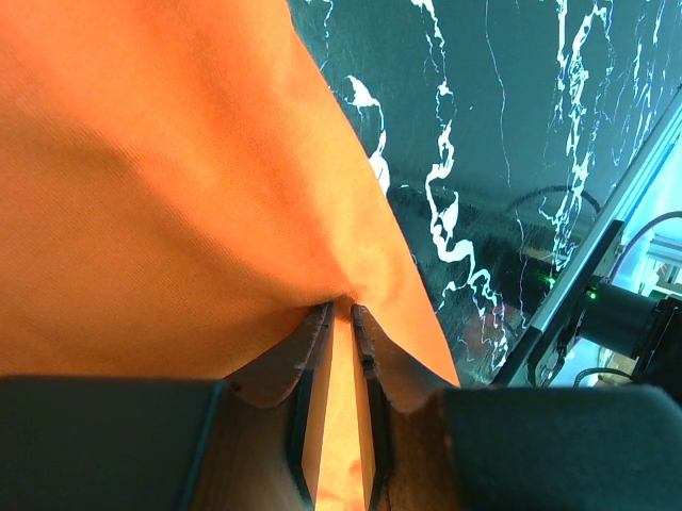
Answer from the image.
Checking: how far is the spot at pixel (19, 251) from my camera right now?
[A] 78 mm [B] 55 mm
[A]

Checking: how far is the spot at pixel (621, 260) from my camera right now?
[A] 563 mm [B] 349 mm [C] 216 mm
[A]

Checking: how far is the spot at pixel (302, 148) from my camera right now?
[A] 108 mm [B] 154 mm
[A]

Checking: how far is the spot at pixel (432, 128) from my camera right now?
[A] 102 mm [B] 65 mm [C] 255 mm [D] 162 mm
[D]

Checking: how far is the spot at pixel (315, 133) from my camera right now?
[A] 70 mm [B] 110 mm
[B]

